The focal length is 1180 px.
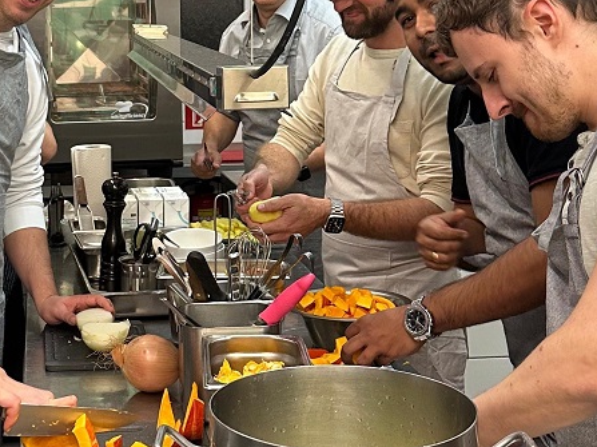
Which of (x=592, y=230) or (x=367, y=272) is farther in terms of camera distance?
(x=367, y=272)

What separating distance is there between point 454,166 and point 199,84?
0.72m

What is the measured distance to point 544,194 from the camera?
84.8 inches

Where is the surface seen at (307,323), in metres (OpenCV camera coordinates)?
(0.02, 0.20, 2.33)

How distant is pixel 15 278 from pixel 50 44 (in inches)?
65.7

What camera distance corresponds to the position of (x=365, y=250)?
3.07 m

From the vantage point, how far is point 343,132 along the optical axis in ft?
10.3

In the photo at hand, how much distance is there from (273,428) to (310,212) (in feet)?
4.76

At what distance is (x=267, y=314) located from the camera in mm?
1952

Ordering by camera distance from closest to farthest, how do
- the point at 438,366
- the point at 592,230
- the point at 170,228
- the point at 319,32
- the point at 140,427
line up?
1. the point at 592,230
2. the point at 140,427
3. the point at 438,366
4. the point at 170,228
5. the point at 319,32

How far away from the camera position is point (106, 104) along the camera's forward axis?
503 centimetres

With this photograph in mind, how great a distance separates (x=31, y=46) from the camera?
2840 mm

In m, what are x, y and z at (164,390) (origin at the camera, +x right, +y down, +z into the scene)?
(-0.24, 0.30, 2.08)

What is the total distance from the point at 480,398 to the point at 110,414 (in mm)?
615

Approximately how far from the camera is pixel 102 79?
500 cm

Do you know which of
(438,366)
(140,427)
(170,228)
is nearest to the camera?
(140,427)

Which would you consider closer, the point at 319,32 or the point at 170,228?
the point at 170,228

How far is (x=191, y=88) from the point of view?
7.36ft

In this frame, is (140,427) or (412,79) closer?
(140,427)

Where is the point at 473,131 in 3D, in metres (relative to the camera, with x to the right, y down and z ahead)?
(0.34, -0.18, 2.37)

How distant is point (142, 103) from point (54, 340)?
8.62 ft

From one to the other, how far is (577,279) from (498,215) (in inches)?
28.2

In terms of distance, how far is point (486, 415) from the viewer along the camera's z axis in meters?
1.55
